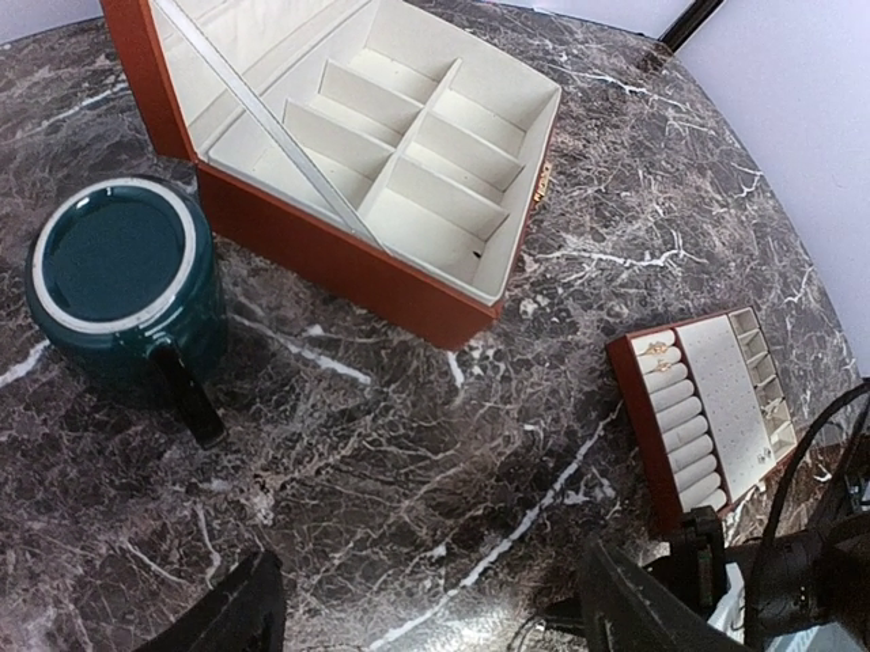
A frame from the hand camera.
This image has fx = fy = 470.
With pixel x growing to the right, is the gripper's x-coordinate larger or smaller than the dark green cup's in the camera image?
larger
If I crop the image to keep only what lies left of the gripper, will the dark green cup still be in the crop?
yes
